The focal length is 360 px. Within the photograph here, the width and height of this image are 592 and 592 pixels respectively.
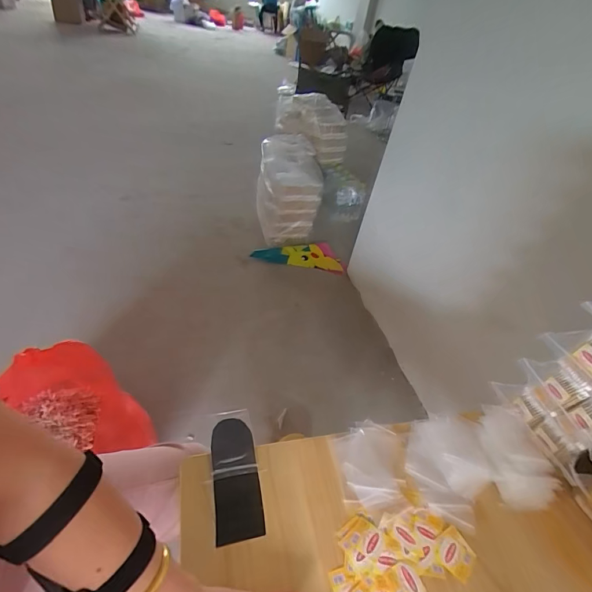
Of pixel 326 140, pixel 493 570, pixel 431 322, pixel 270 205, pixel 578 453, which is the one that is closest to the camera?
pixel 493 570

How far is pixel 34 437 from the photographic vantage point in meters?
0.28

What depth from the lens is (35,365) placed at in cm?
77.9

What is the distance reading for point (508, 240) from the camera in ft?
4.09

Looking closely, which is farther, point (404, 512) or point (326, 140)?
point (326, 140)

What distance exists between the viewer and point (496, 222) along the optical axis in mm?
1249

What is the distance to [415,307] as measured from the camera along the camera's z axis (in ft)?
4.78

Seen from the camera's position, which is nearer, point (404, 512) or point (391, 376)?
point (404, 512)

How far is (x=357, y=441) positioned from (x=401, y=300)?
1.00 meters

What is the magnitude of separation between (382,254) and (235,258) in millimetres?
690

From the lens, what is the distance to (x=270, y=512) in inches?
19.19

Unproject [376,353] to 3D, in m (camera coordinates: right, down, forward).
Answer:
(0.313, 0.225, 1.408)

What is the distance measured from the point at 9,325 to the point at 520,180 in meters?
1.83

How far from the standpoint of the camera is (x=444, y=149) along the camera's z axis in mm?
1212

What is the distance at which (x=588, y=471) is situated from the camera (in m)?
0.53

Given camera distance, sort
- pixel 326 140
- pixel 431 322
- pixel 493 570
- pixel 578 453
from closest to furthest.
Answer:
pixel 493 570
pixel 578 453
pixel 431 322
pixel 326 140

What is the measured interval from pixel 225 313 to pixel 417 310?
777mm

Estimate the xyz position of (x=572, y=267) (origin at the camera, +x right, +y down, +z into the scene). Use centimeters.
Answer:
(89.6, -9.3, 116.9)

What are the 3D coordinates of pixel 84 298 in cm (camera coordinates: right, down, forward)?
(-80.3, 1.0, 136.8)

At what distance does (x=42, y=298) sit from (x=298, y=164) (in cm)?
122.0

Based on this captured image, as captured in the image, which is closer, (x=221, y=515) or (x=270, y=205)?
(x=221, y=515)

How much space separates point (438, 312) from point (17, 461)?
1384mm

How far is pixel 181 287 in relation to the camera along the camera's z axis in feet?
4.85
